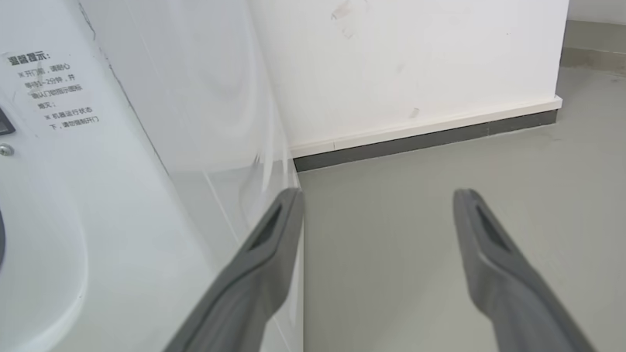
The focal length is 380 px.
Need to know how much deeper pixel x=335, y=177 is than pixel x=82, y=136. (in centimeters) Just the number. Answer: 70
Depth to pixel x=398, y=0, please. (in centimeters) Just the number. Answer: 77
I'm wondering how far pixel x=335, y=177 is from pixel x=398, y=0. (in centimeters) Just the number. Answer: 43
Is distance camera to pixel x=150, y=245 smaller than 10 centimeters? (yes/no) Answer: No.
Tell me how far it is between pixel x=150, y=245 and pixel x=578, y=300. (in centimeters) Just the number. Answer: 61
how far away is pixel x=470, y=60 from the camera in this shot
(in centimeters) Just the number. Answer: 83
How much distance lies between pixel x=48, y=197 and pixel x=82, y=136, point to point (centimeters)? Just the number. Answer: 9
